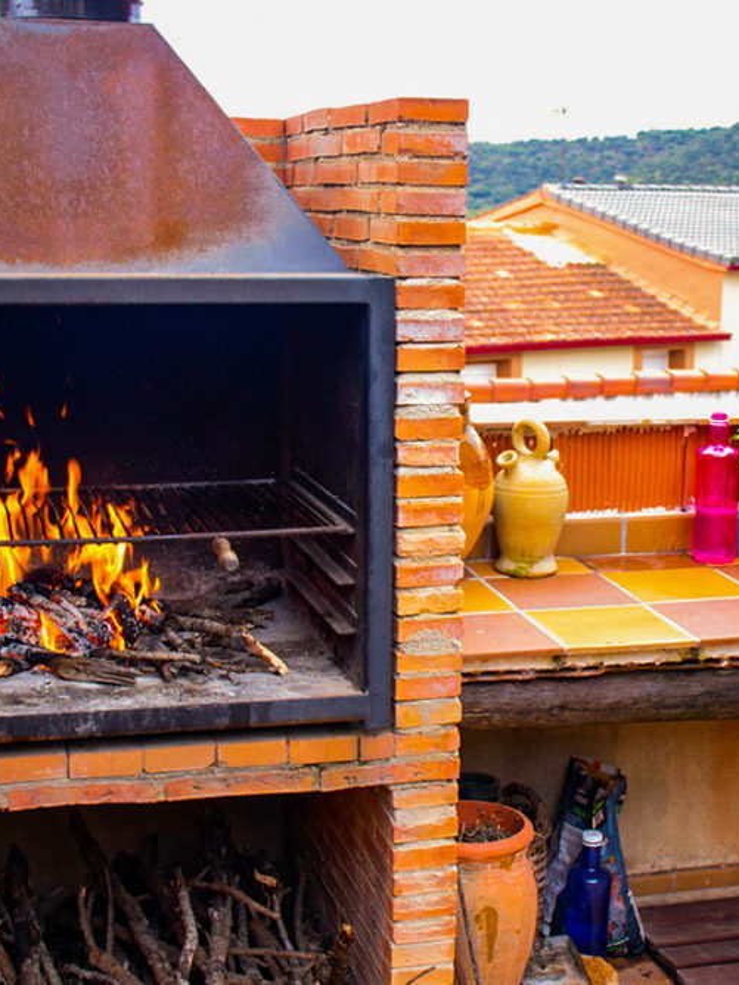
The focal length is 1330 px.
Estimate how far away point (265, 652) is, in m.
3.17
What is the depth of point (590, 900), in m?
3.82
